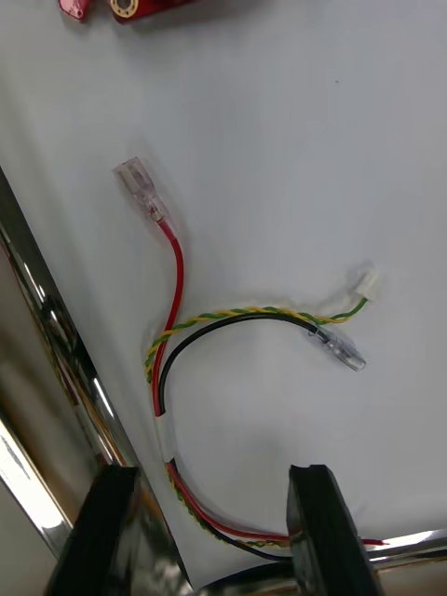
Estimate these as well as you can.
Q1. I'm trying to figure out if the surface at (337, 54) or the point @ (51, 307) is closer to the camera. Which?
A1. the surface at (337, 54)

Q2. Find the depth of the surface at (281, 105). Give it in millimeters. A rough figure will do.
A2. 90 millimetres

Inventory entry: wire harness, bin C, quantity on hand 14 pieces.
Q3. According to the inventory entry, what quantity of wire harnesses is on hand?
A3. 14 pieces

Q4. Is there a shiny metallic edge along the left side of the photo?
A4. Yes, a shiny metallic edge runs along the left side.

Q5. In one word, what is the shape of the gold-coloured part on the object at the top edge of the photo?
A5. Round

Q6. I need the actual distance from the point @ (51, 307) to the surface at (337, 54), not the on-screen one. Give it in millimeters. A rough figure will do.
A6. 101 millimetres

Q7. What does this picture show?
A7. A bundle of coloured wires with connectors lies on a pale surface beside shiny metal edges, with two dark gripper fingers at the bottom and part of a red object at the top.

